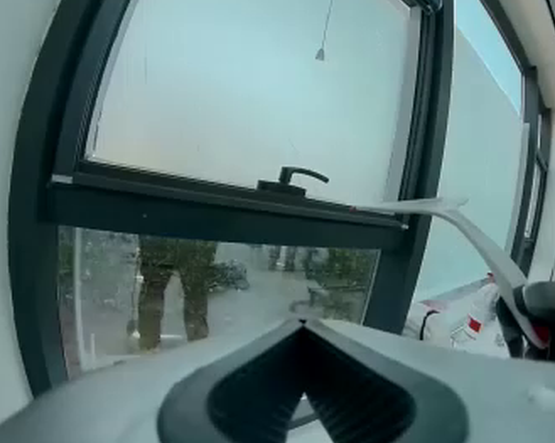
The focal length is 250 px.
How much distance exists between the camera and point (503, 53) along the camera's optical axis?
1.11m

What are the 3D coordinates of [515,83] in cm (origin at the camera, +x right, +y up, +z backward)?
(177.9, 100.5, -126.9)

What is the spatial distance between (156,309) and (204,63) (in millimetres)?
558

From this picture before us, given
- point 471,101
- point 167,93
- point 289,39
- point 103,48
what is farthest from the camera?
point 471,101

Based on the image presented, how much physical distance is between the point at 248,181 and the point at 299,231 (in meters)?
0.15

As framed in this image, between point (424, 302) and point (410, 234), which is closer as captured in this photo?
point (410, 234)

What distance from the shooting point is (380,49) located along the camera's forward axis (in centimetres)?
62.2

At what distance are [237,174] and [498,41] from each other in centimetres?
192.0

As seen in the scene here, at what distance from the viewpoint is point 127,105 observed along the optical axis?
1.302 ft

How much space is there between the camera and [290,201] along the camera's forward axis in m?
0.53

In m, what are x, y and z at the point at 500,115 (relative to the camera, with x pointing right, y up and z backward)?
(1.362, 0.627, -1.142)

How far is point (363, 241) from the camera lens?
651 mm

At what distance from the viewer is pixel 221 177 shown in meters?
0.50

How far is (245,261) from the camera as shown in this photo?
64.0 centimetres

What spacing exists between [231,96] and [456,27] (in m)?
1.13

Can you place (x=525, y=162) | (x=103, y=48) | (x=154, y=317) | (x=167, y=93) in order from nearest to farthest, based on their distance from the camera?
(x=103, y=48) < (x=167, y=93) < (x=154, y=317) < (x=525, y=162)

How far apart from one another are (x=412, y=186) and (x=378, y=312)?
1.428 feet

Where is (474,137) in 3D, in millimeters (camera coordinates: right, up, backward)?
(965, 398, -993)

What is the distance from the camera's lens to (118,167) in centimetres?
37.7

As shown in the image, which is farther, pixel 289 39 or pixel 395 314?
pixel 395 314

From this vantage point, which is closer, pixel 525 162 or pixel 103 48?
pixel 103 48

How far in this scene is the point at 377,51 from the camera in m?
0.62

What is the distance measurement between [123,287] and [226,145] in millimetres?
392
